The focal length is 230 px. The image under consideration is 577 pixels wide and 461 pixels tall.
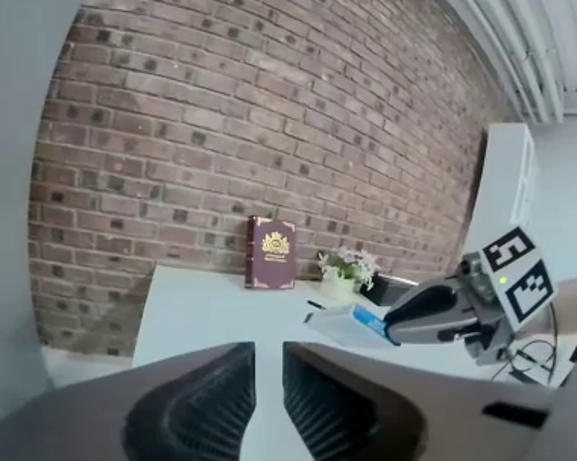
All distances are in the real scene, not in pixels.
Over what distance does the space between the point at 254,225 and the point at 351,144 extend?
485mm

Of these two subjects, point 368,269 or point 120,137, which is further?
point 368,269

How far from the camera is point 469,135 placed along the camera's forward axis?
1224 millimetres

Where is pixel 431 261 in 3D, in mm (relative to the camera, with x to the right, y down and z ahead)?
(887, 193, 1314)

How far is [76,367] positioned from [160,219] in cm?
66.0

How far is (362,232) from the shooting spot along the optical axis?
96.7cm

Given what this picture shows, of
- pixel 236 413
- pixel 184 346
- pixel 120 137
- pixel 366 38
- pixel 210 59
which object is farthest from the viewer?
pixel 366 38

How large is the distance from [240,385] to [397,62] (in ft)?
3.954

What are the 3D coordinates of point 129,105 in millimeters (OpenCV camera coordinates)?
(-419, -340, 482)

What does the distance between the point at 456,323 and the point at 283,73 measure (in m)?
0.765

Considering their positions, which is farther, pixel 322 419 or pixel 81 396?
pixel 322 419

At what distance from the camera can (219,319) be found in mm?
482

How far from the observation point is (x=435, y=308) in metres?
0.258

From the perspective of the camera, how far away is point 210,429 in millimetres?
67

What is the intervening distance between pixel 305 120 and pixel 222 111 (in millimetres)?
279

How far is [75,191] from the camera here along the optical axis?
0.469m

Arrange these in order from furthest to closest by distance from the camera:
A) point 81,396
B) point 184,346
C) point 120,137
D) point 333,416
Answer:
point 120,137
point 184,346
point 333,416
point 81,396

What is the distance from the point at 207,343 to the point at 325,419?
1.284 ft

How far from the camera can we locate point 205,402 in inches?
2.63

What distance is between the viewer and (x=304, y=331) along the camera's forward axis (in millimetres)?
531

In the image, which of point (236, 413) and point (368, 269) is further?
point (368, 269)

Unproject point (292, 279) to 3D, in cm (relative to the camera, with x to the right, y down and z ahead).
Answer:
(1.3, 15.7, 72.1)

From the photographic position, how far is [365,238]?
985mm
